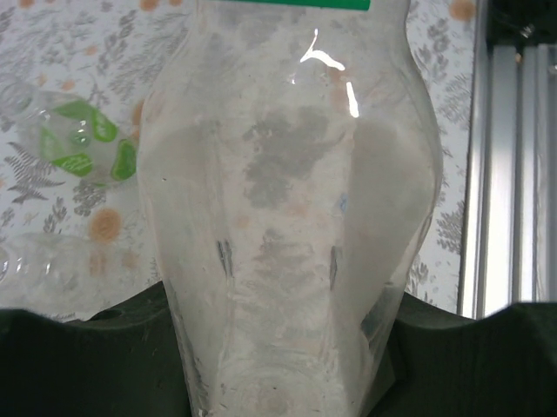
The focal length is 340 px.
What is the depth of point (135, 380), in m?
0.06
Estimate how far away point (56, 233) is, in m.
0.40
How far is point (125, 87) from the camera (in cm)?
43.7
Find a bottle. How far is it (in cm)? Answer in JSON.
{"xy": [63, 130], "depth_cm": 29.0}
